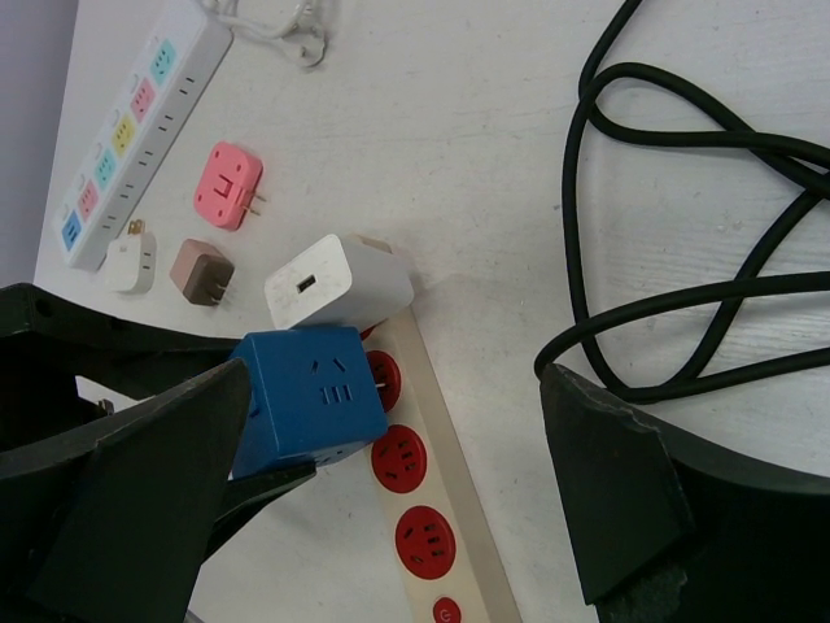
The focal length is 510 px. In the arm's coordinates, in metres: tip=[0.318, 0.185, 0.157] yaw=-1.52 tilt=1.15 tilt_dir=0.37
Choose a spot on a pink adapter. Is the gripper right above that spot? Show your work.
Pink adapter: pixel (226, 188)
Where the gripper would land: (557, 387)
Error right in the image ≈ -0.259 m
Error up in the image ≈ 0.162 m
Image right, in the arm's axes = (cos(yaw), sin(yaw)) = (cos(-1.52), sin(-1.52)) = (0.051, -0.999)
Image up, in the arm's axes = (-sin(yaw), cos(yaw)) = (0.999, 0.051)
Move = error right × image right + error up × image up = -0.259 × (0.051, -0.999) + 0.162 × (0.999, 0.051) = (0.149, 0.267) m
Goal = tip + move = (0.318, 0.185) + (0.149, 0.267) = (0.467, 0.452) m
Distance to move = √(0.149² + 0.267²) = 0.306 m
Lined up (within 0.02 m)? 0.306 ≥ 0.02, so no
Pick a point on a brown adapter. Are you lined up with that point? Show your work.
Brown adapter: pixel (202, 271)
Where the gripper would land: (557, 387)
Error right in the image ≈ -0.273 m
Error up in the image ≈ 0.093 m
Image right, in the arm's axes = (cos(yaw), sin(yaw)) = (cos(-1.52), sin(-1.52)) = (0.051, -0.999)
Image up, in the arm's axes = (-sin(yaw), cos(yaw)) = (0.999, 0.051)
Move = error right × image right + error up × image up = -0.273 × (0.051, -0.999) + 0.093 × (0.999, 0.051) = (0.079, 0.277) m
Goal = tip + move = (0.318, 0.185) + (0.079, 0.277) = (0.397, 0.462) m
Distance to move = √(0.079² + 0.277²) = 0.288 m
Lined up (within 0.02 m)? 0.288 ≥ 0.02, so no
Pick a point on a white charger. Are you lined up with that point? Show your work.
White charger: pixel (344, 282)
Where the gripper would land: (557, 387)
Error right in the image ≈ -0.068 m
Error up in the image ≈ 0.046 m
Image right, in the arm's axes = (cos(yaw), sin(yaw)) = (cos(-1.52), sin(-1.52)) = (0.051, -0.999)
Image up, in the arm's axes = (-sin(yaw), cos(yaw)) = (0.999, 0.051)
Move = error right × image right + error up × image up = -0.068 × (0.051, -0.999) + 0.046 × (0.999, 0.051) = (0.042, 0.070) m
Goal = tip + move = (0.318, 0.185) + (0.042, 0.070) = (0.360, 0.255) m
Distance to move = √(0.042² + 0.070²) = 0.082 m
Lined up (within 0.02 m)? 0.082 ≥ 0.02, so no
